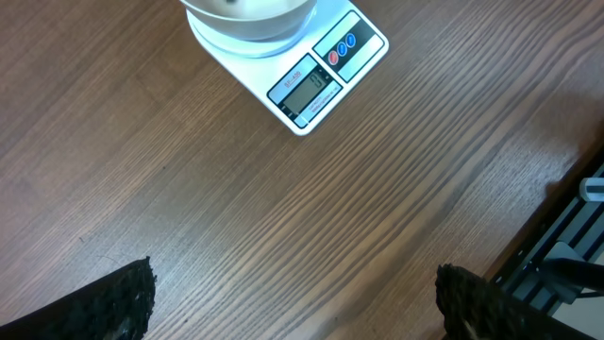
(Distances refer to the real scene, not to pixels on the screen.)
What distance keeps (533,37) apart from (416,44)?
14.2 centimetres

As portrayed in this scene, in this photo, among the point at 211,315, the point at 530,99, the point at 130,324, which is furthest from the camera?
the point at 530,99

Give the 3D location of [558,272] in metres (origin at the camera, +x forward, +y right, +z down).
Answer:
(0.309, 0.259, 0.103)

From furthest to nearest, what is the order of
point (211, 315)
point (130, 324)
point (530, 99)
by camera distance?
1. point (530, 99)
2. point (211, 315)
3. point (130, 324)

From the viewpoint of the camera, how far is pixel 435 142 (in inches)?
13.53

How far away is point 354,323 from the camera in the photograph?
1.059ft

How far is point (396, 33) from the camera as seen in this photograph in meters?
0.356

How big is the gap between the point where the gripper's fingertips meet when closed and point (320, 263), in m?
0.242

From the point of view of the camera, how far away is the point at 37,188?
0.328 m

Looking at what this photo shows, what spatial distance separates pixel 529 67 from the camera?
355 millimetres

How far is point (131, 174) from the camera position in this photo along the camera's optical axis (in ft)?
1.089

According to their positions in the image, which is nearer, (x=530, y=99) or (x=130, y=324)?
(x=130, y=324)

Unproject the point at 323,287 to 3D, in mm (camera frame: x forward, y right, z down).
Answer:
(326, 21, 124)

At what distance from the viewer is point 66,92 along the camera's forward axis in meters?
0.339

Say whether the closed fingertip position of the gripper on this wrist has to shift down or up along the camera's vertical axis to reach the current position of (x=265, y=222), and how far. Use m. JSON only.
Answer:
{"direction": "down", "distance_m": 0.022}

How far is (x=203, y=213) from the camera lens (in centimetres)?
33.0

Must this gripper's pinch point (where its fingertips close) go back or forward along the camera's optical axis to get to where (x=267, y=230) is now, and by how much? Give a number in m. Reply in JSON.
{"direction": "forward", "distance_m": 0.235}

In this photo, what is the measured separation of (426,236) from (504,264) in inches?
3.62

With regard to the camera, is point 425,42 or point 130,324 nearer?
point 130,324

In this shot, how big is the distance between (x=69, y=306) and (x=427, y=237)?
1.081ft

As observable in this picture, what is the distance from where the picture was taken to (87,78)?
0.341m

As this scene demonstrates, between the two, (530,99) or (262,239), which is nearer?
(262,239)

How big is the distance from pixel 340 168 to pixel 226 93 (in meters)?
0.152

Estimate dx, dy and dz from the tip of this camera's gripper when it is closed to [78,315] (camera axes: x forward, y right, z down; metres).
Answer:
(-0.030, -0.047, -0.003)

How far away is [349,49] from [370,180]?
0.145 meters

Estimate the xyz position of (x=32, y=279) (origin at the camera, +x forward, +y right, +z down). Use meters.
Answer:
(0.319, -0.285, 0.114)

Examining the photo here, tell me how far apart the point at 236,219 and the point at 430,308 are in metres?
0.229
